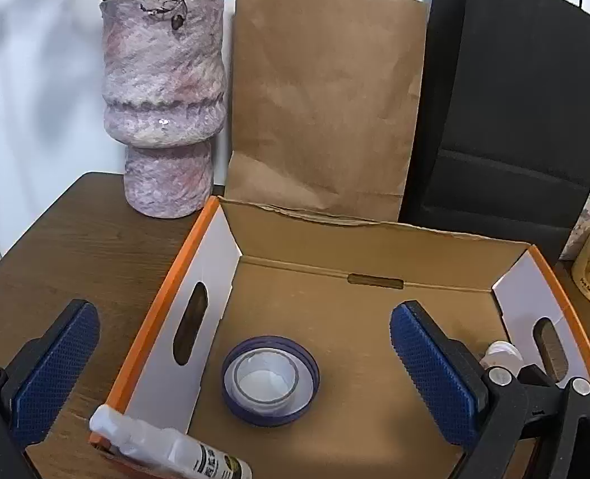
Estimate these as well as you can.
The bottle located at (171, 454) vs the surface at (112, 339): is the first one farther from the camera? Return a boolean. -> False
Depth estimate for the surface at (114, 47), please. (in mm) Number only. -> 238
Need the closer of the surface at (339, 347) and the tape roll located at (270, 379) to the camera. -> tape roll located at (270, 379)
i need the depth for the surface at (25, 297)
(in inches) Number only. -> 9.4
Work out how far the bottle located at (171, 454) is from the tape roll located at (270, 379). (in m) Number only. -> 0.090
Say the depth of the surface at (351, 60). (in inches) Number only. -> 11.9
